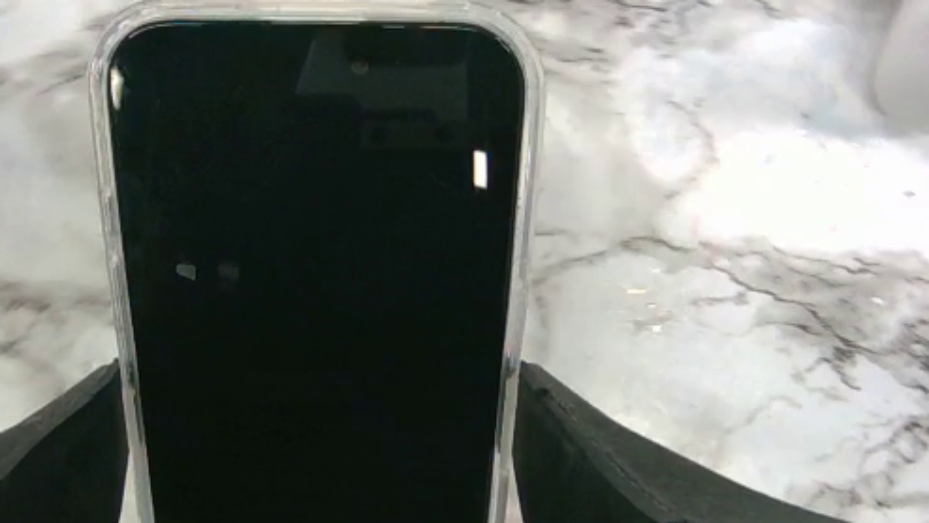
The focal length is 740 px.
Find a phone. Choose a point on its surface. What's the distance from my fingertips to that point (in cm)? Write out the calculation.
Where the fingertips would meet: at (328, 382), depth ≈ 14.9 cm
Phone: at (316, 162), depth ≈ 12.4 cm
Forward = object depth - fingertip depth = 12.4 - 14.9 = -2.5 cm
Right of the fingertips ≈ -0.1 cm
Down from the fingertips ≈ -4.0 cm
Straight-line distance = sqrt(forward^2 + right^2 + down^2) = sqrt((-2.5)^2 + (-0.1)^2 + (-4.0)^2) = 4.7 cm
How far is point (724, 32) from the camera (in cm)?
21.0
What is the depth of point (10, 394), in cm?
27.2
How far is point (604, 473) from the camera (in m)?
0.090
